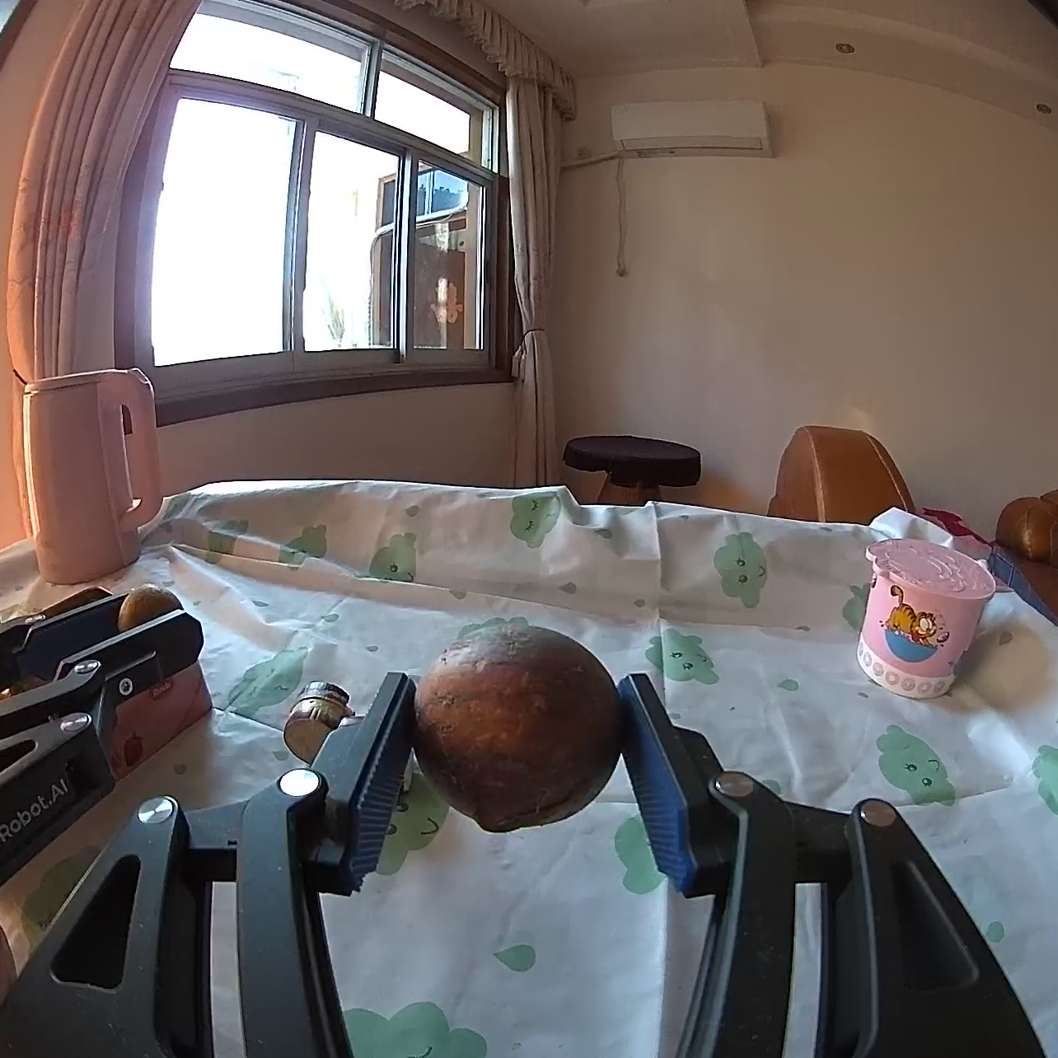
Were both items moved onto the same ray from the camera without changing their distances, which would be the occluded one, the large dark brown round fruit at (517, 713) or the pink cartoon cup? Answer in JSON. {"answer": "the pink cartoon cup"}
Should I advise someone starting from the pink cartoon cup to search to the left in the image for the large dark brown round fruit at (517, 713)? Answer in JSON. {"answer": "yes"}
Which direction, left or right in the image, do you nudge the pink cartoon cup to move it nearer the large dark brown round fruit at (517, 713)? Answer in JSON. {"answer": "left"}
